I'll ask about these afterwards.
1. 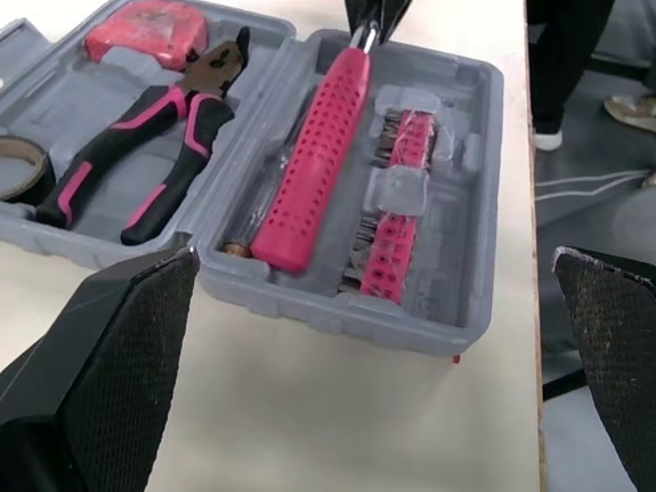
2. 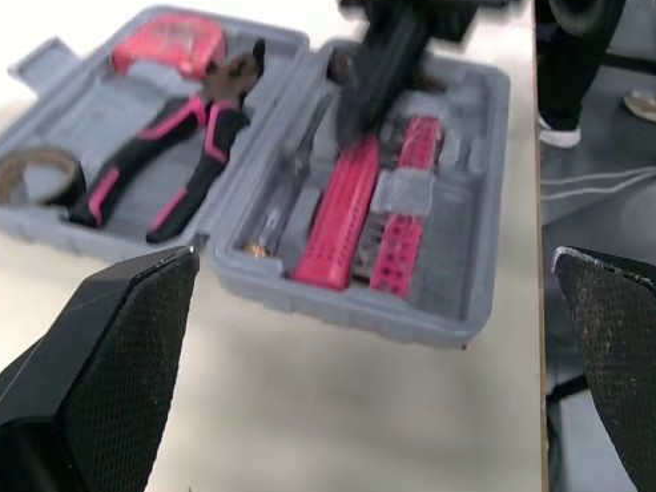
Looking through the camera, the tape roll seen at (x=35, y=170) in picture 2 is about 10.1 in away.
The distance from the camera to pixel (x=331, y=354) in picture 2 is 8.3 in.
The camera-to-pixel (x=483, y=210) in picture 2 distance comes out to 9.9 in.
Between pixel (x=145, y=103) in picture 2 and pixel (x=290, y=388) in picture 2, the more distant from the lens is pixel (x=145, y=103) in picture 2.
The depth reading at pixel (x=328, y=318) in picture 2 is 8.6 in.
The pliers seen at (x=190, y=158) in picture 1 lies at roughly 9.5 in from the camera.
